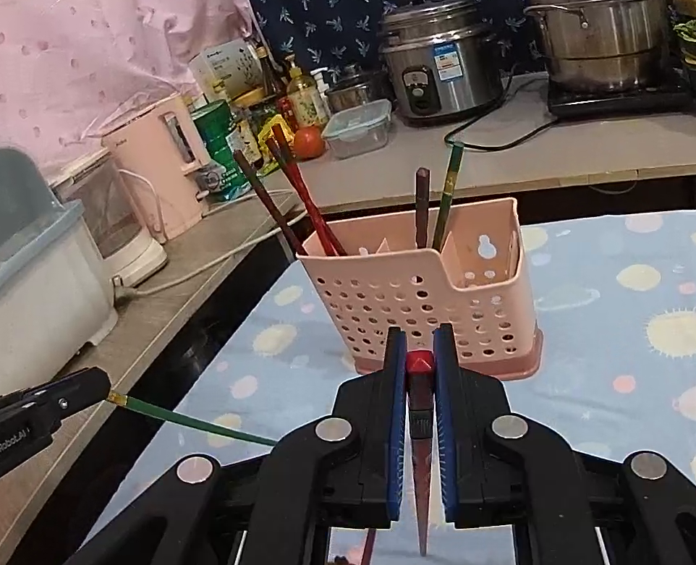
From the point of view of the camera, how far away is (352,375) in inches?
18.10

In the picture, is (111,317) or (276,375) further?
(111,317)

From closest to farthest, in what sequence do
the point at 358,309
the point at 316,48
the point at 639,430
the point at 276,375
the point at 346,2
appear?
the point at 639,430 < the point at 358,309 < the point at 276,375 < the point at 346,2 < the point at 316,48

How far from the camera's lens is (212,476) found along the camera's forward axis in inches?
2.85

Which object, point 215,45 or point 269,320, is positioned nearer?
point 269,320

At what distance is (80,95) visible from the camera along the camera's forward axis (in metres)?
0.763

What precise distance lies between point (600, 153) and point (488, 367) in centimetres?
41.9

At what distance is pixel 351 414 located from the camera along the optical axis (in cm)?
9.1

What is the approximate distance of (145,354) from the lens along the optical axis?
1.699 ft

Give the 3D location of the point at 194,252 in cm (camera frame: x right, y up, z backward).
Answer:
(-25.7, 4.5, -71.9)

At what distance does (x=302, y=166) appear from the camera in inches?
39.62

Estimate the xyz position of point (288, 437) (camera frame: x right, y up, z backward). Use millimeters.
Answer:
(-12, -29, -80)

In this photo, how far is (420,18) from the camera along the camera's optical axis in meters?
0.783

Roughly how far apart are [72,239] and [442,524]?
0.540m

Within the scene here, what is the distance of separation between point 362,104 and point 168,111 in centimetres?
52.3

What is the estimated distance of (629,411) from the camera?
287mm

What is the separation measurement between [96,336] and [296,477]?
623mm
